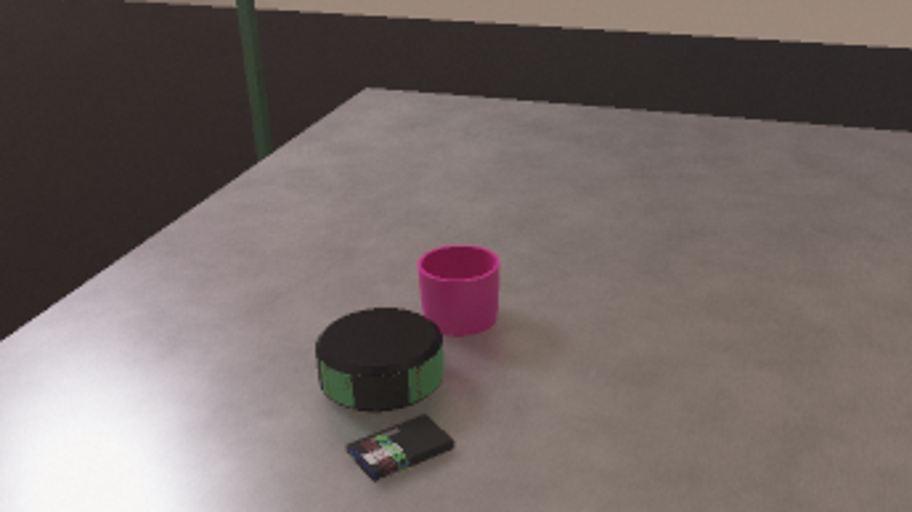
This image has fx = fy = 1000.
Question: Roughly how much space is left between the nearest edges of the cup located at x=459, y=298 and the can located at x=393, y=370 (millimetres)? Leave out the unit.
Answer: 26

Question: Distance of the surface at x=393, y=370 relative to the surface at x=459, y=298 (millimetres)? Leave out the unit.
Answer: 101

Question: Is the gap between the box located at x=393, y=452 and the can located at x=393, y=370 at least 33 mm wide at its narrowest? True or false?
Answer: false

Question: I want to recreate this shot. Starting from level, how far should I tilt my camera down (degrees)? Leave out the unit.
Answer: 26

